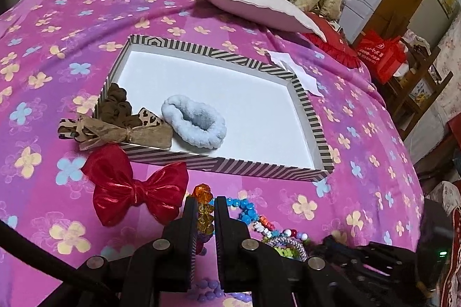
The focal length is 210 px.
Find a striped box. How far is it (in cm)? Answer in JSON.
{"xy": [224, 164], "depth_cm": 24.4}
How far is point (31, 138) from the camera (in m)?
0.208
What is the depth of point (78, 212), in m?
0.187
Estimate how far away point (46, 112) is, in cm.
23.5
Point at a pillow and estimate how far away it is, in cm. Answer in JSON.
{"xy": [258, 5], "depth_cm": 47.9}
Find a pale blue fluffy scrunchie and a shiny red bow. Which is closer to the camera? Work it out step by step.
Pale blue fluffy scrunchie: at (194, 119), depth ≈ 25.7 cm
Shiny red bow: at (133, 188), depth ≈ 20.2 cm
Comparison: 20.2 < 25.7
Closer to the camera: shiny red bow
